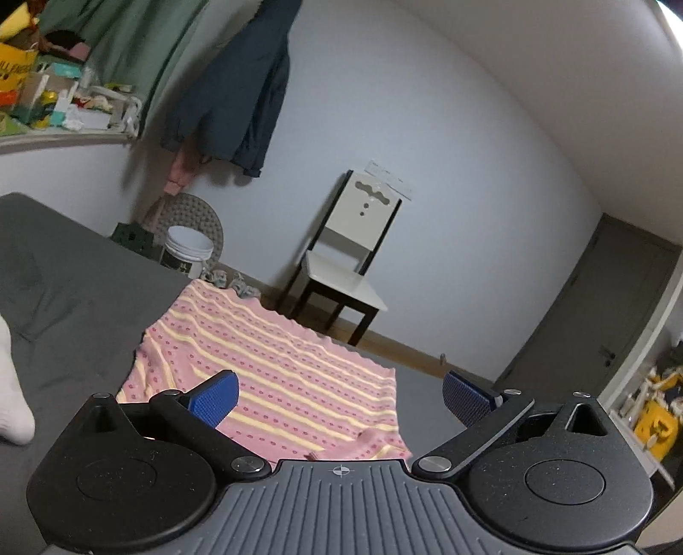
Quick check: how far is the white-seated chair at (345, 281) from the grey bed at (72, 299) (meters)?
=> 1.242 meters
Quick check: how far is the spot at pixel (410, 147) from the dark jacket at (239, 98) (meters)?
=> 0.977 meters
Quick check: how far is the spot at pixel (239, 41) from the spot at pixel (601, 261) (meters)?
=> 2.952 meters
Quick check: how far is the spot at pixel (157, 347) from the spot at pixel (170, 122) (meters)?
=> 0.921 meters
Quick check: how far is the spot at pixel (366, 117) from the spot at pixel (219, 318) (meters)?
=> 1.395 meters
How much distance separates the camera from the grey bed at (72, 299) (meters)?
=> 0.400 meters
